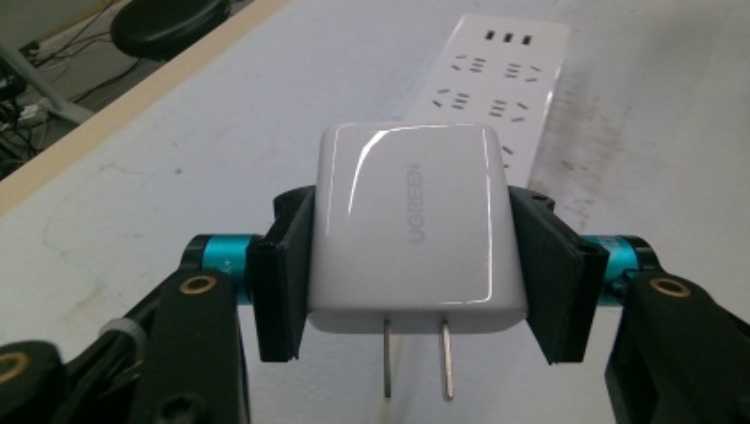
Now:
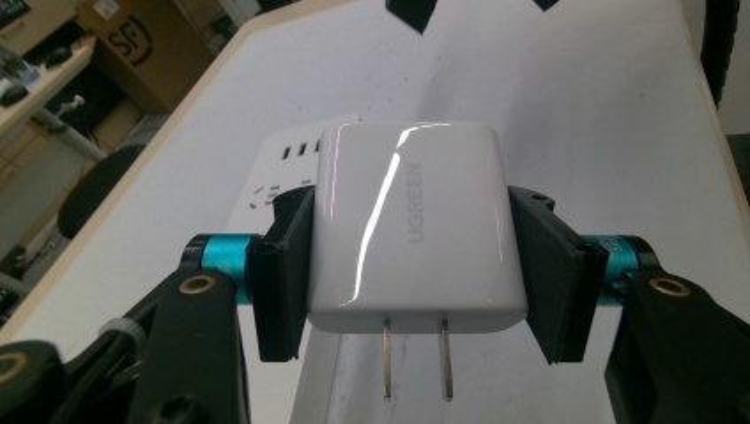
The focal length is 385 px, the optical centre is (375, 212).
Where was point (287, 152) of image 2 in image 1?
[491, 35]
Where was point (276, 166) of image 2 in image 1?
[480, 44]
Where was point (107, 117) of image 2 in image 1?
out of view
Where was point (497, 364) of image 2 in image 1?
[667, 258]
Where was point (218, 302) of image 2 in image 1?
on the gripper
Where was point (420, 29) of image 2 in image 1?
out of view
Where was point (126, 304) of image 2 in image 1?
[284, 113]
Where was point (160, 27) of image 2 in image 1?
out of view
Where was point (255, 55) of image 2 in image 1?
out of view
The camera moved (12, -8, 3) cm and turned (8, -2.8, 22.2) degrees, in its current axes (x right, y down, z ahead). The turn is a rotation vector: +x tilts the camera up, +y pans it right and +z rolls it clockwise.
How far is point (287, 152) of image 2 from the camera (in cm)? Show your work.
Same point in image 1: (491, 35)
Lens distortion: small
With the camera's turn undone = (491, 35) rotated by (-8, 2.8, -22.2) degrees = (441, 62)
Disparity in x = 441 - 287 = 154 px
Pixels from centre = 441 - 375 = 66 px
Depth = (focal length * move right - pixels from centre * move ahead) / disparity = (385 * 12 - 66 * 3) / 154 = (4620 - 198) / 154 = 4422 / 154 = 28.7 cm
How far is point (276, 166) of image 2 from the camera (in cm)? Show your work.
Same point in image 1: (480, 44)
Lens distortion: small
With the camera's turn undone = (480, 44) rotated by (-8, 2.8, -22.2) degrees = (435, 73)
Disparity in x = 435 - 276 = 159 px
Pixels from centre = 435 - 375 = 60 px
Depth = (focal length * move right - pixels from centre * move ahead) / disparity = (385 * 12 - 60 * 3) / 159 = (4620 - 180) / 159 = 4440 / 159 = 27.9 cm
